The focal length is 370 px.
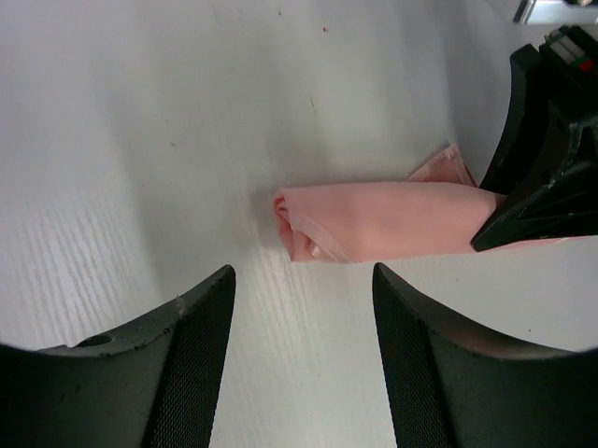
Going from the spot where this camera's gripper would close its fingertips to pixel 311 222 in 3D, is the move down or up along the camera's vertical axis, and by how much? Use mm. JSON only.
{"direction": "up", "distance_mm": 20}

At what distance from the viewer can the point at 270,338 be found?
0.222m

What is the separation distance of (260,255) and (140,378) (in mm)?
151

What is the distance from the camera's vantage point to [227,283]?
135mm

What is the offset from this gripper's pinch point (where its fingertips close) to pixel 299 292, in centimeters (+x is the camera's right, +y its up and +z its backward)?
(-0.1, -2.3, -7.8)

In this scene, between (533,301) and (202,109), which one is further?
(533,301)

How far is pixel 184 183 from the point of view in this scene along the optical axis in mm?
197

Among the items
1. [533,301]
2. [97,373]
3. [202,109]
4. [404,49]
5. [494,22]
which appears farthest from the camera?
[533,301]

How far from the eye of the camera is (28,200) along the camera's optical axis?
170mm

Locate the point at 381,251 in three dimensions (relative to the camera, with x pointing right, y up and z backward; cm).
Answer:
(4.5, -1.5, -21.3)

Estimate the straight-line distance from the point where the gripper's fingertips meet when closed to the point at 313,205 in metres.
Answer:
0.057

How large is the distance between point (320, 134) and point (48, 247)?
0.517 ft

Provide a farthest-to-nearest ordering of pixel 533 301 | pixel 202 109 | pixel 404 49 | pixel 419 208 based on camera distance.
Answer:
pixel 533 301 → pixel 404 49 → pixel 419 208 → pixel 202 109

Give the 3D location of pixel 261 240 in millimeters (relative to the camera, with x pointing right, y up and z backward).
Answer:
(-25, -9, -216)

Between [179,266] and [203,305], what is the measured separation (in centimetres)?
10.3

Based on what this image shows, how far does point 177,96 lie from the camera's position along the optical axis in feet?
0.632

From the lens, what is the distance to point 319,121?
225 millimetres

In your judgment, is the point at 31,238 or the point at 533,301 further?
the point at 533,301

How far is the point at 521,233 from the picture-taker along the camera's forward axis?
23.5 cm

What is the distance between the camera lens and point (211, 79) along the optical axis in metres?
0.199

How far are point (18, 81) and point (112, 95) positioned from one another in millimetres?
38

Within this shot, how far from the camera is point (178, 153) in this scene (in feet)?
0.639

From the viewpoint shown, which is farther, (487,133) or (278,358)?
(487,133)

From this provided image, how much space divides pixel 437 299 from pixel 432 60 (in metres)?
0.171

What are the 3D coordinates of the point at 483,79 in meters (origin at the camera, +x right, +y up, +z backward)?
(0.136, 0.111, -0.275)

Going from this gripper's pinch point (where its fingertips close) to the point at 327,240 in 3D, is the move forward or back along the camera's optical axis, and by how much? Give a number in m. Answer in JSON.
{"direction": "forward", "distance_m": 0.047}

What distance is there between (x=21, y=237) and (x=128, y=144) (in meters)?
0.066
